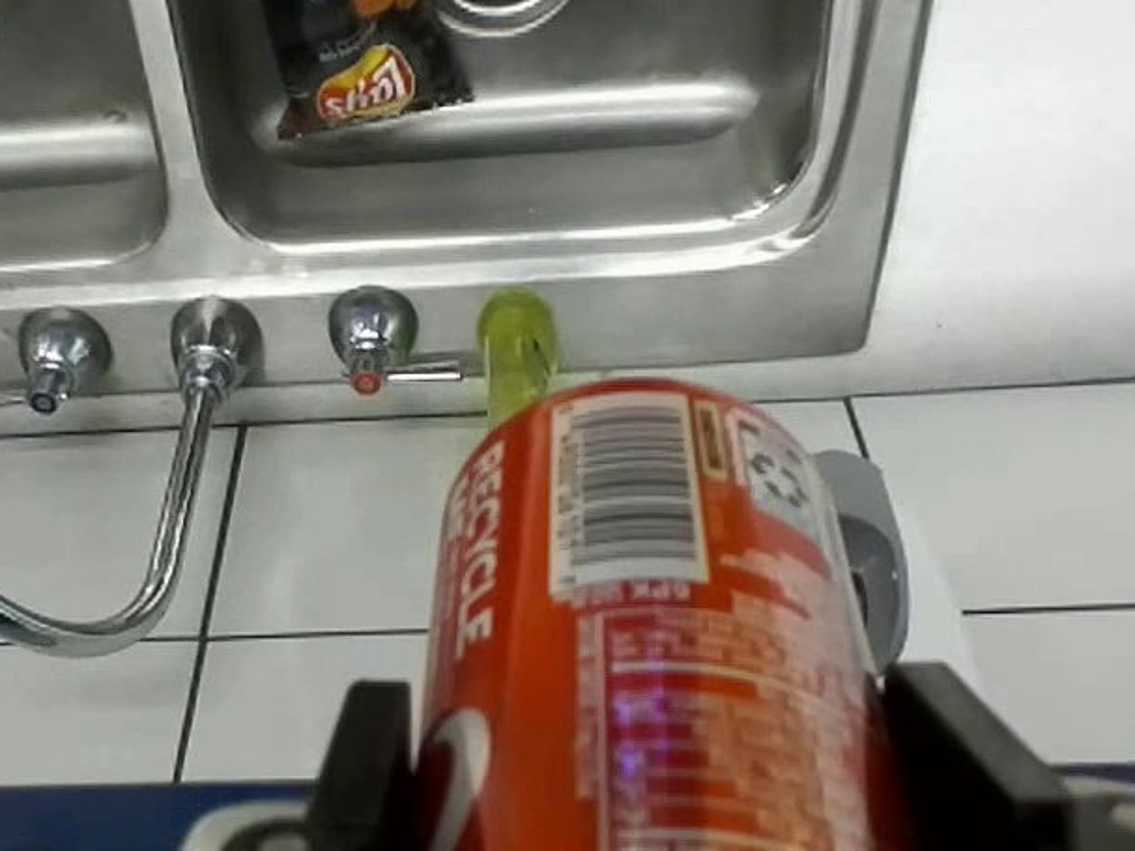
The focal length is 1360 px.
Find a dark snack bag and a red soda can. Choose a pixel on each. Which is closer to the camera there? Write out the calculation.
Dark snack bag: pixel (363, 62), depth ≈ 83.4 cm
Red soda can: pixel (679, 687), depth ≈ 13.7 cm
Depths: 13.7 < 83.4
Closer to the camera: red soda can
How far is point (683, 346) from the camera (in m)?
0.881
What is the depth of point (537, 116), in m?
0.891
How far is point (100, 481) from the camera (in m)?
0.919
